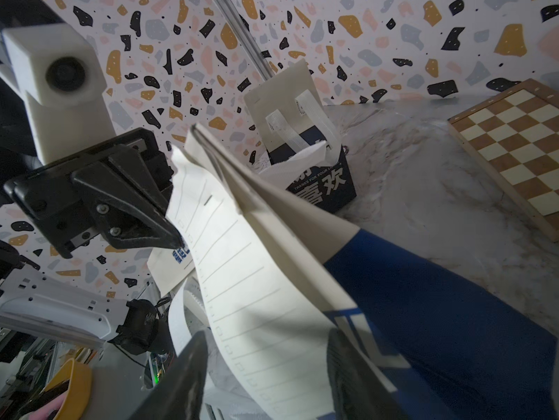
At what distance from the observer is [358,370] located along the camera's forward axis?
0.073 metres

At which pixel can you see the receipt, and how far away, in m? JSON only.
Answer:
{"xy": [247, 290], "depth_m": 0.104}

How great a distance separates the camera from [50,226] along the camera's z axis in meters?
0.153

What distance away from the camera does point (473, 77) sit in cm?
47.8

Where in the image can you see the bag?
(447, 309)

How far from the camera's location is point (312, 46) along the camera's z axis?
0.657 metres

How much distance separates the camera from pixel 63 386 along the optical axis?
63.8 centimetres

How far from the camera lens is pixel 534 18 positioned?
36.9 cm

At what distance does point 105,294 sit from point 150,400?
0.893 metres

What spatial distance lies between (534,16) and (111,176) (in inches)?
23.37

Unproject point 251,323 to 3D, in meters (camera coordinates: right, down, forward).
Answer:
(-0.013, 0.047, 0.105)

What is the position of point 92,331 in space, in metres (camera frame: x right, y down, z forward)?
(-0.366, 0.221, 0.442)

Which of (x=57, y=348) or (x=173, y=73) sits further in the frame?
(x=57, y=348)

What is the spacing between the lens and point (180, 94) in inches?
28.36

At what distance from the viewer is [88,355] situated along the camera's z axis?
75.7 cm

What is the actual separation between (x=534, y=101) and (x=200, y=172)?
1.704 feet

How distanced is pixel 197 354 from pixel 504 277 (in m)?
0.380

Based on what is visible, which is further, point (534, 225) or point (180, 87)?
point (180, 87)
